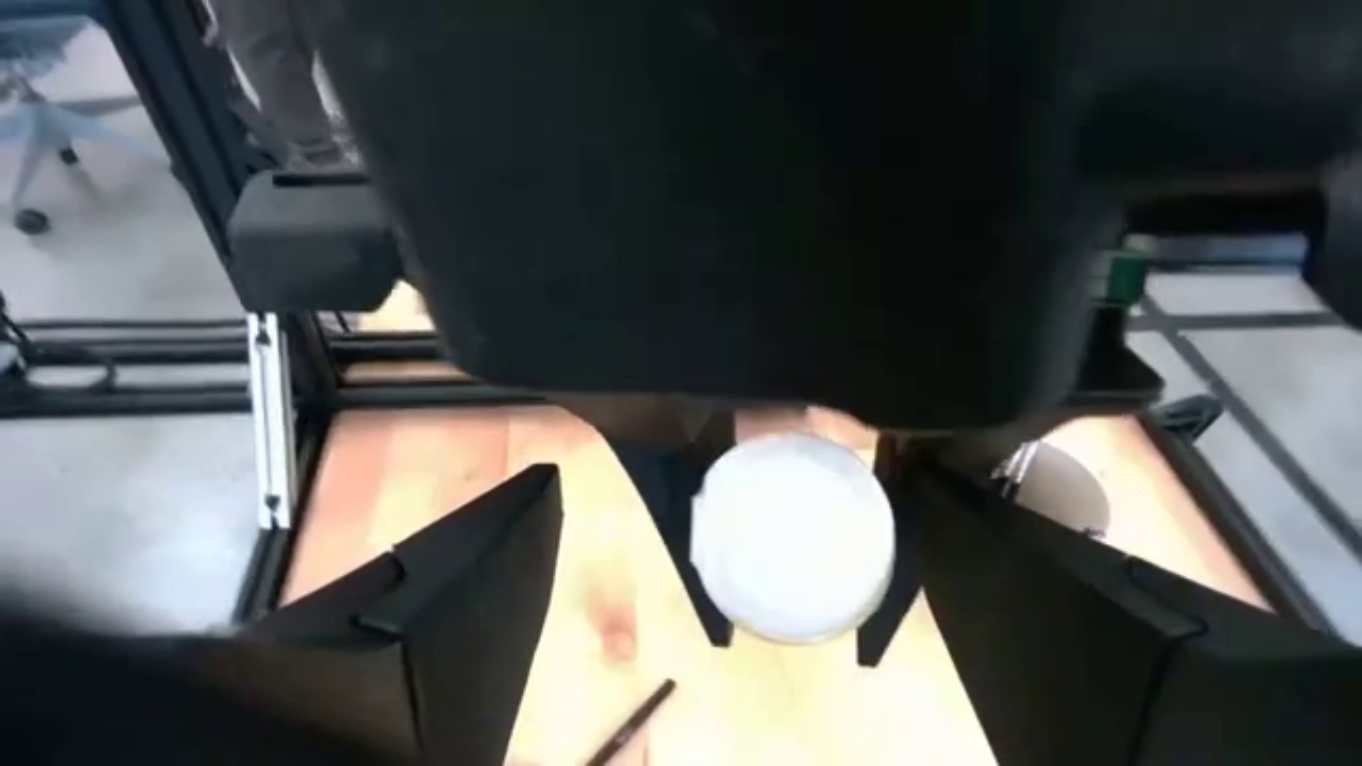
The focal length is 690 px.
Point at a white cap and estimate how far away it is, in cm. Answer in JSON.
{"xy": [792, 520], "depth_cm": 9.5}
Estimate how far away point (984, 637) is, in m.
0.085
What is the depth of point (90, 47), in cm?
241.1
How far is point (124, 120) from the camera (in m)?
2.163
